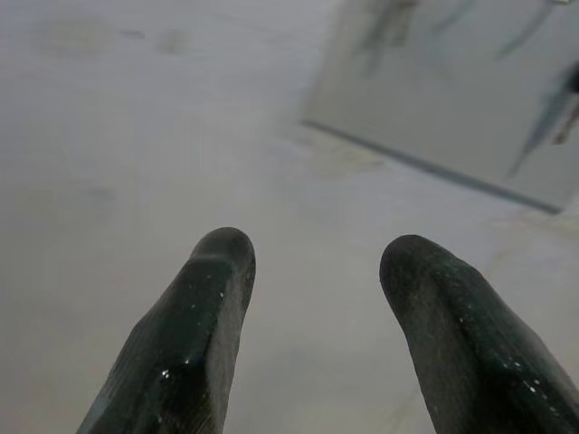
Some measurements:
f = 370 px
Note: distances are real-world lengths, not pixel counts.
spatial distance the spot at x=419, y=250 to the spot at x=539, y=15	14 inches
real distance the spot at x=447, y=316 to the spot at x=234, y=20	14 inches
front-most of the spot at x=447, y=316, the spot at x=535, y=259	the spot at x=447, y=316
